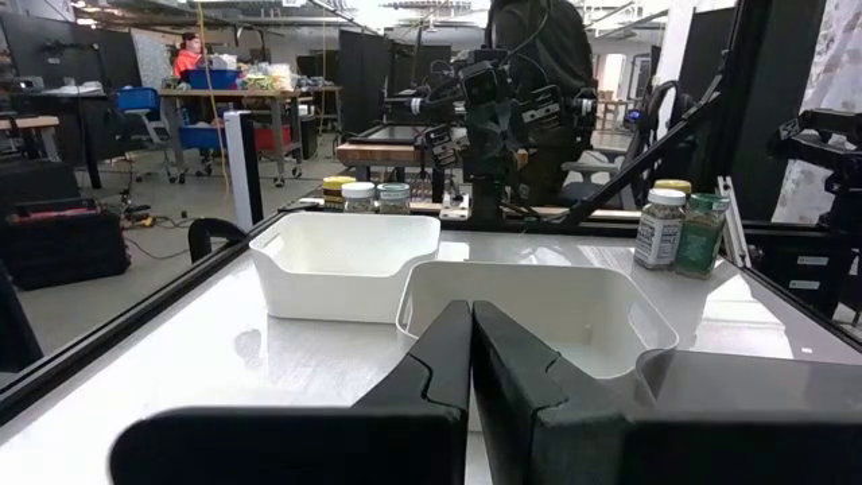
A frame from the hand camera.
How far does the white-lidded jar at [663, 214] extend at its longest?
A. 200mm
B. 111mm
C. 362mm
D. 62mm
B
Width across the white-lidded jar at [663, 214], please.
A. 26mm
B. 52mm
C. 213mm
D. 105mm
B
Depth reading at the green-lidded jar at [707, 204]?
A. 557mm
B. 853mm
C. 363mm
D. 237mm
A
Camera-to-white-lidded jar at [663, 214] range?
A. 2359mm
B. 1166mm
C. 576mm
C
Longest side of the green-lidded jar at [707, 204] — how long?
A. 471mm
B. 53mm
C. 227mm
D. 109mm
D
